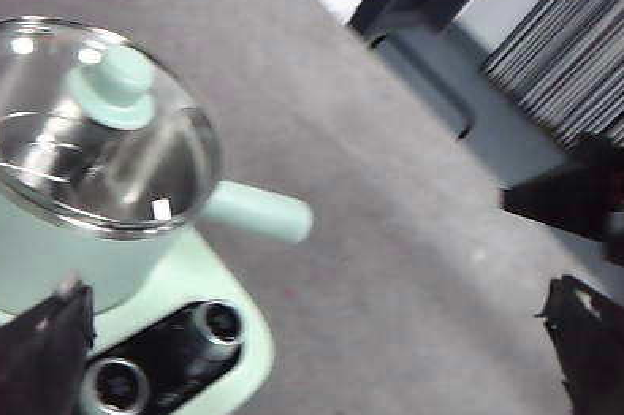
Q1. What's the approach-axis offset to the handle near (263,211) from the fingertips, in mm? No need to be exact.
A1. 329 millimeters

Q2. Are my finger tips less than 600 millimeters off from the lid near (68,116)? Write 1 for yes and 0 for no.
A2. 1

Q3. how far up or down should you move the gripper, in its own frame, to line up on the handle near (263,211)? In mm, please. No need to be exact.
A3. down: 151 millimeters

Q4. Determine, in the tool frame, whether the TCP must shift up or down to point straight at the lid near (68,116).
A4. down

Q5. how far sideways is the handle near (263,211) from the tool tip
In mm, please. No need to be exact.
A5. left: 41 millimeters

